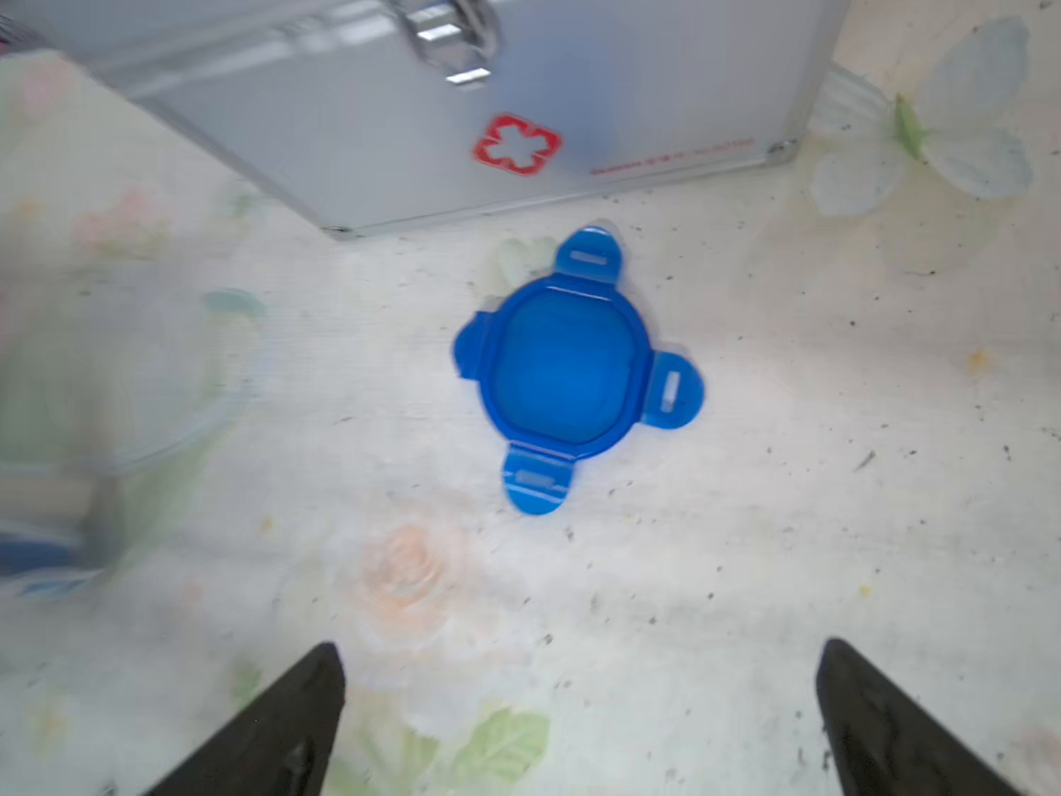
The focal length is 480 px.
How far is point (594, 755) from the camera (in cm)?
21.6
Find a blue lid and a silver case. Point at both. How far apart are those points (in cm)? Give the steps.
Blue lid: at (565, 372), depth: about 23.7 cm
Silver case: at (646, 55), depth: about 16.9 cm
Difference across the image: about 10.7 cm
Depth difference = 23.7 - 16.9 = 6.8 cm
Total distance = sqrt(difference across the image^2 + depth difference^2) = sqrt(10.7^2 + 6.8^2) = 12.7 cm
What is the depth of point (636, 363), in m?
0.230
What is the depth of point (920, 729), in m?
0.069
